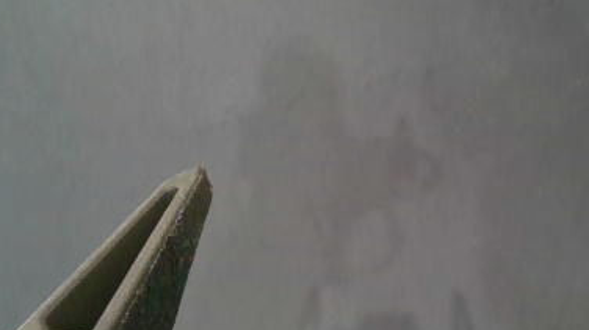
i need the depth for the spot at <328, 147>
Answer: 0.40m
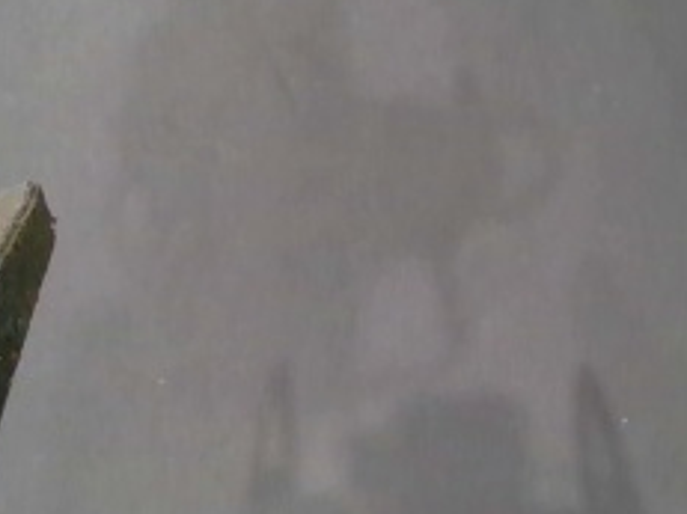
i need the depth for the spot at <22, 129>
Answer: 0.36m
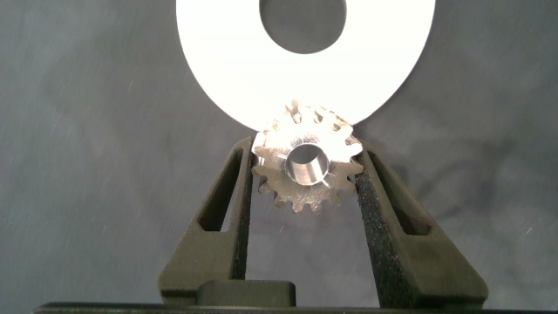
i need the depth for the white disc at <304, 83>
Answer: 0.17m
